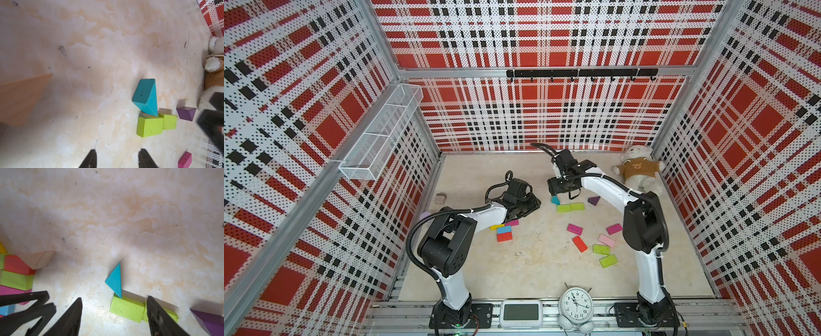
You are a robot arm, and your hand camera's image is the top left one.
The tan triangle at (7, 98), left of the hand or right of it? Left.
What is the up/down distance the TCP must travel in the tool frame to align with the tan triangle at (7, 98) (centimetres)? 5.3 centimeters up.
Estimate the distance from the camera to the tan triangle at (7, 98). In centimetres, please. Roughly 7.0 centimeters.
